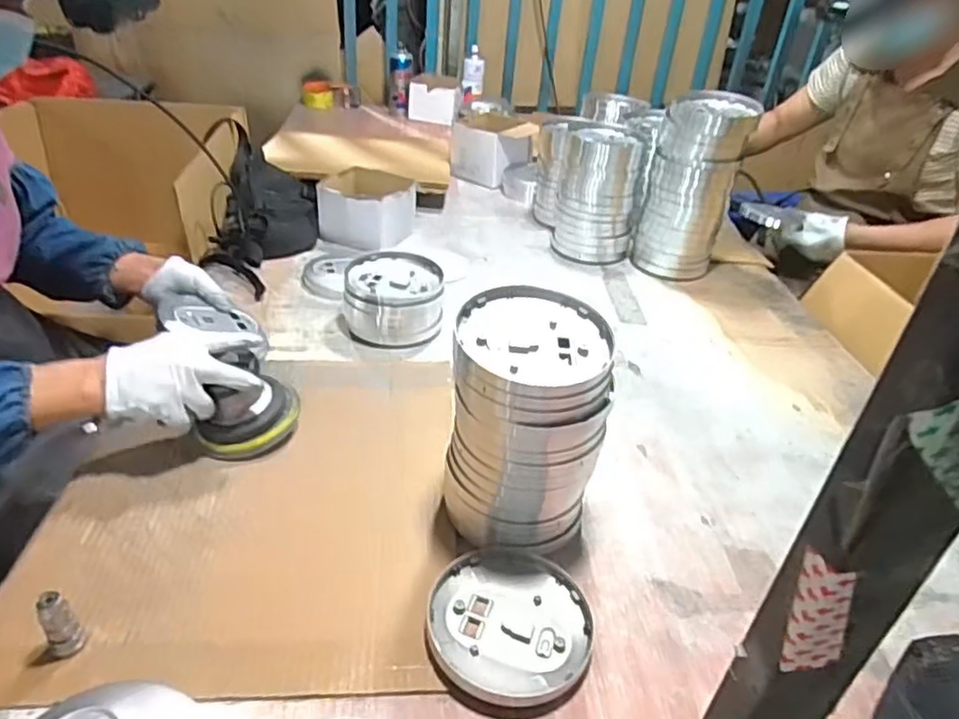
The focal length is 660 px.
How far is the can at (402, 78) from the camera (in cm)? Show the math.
Opposite edges: (402, 47), (400, 116)
Physical size ≈ 18.7 cm
Size in pixels = √((402 - 400)² + (116 - 47)²) = 69 px
Depth = focal length · physical size / size in pixels = 660 · 18.7 / 69 = 178.9 cm
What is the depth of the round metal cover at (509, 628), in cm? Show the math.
Opposite edges: (425, 628), (594, 628)
Physical size ≈ 14.3 cm
Size in pixels = 594 - 425 = 169 px
Depth = focal length · physical size / size in pixels = 660 · 14.3 / 169 = 55.8 cm
